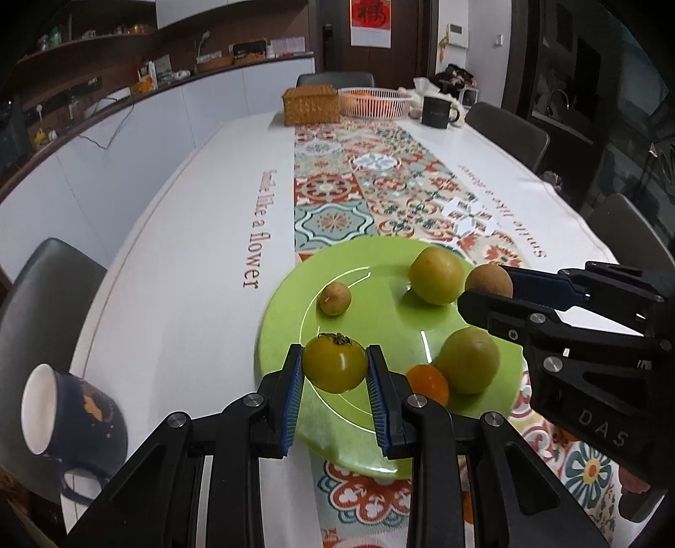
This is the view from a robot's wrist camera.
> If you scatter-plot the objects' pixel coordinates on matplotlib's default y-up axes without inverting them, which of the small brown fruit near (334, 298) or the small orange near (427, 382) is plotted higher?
the small orange
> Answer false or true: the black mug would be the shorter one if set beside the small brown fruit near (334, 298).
false
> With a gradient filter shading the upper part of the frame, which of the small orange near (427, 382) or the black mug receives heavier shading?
the black mug
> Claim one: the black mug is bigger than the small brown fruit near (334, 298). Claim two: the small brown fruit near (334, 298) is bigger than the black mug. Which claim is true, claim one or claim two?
claim one
